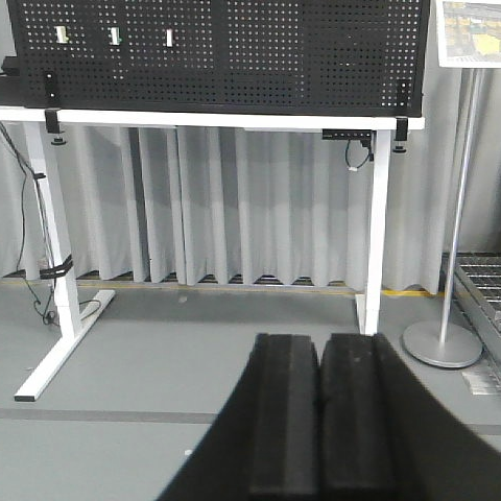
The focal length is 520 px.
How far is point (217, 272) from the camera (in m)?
2.195
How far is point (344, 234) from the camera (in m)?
2.155
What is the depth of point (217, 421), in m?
0.086
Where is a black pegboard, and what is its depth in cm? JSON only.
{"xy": [342, 57], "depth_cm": 126.7}
